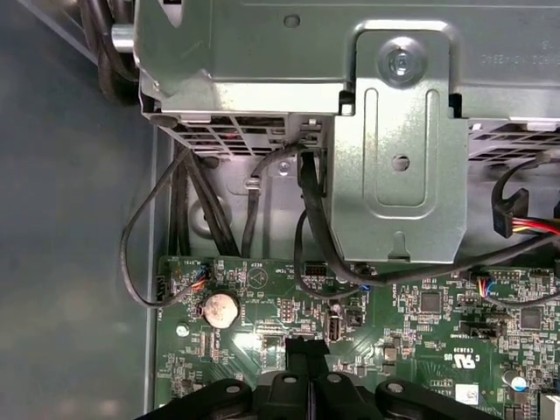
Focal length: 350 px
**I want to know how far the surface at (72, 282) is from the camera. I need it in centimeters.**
13.3

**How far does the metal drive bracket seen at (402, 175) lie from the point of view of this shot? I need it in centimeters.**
12.3

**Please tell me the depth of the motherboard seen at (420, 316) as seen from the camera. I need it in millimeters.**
202

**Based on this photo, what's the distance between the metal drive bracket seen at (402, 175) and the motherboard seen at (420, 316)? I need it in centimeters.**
11.5

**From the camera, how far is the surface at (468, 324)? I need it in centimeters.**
19.8

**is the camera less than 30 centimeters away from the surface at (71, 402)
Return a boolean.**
True

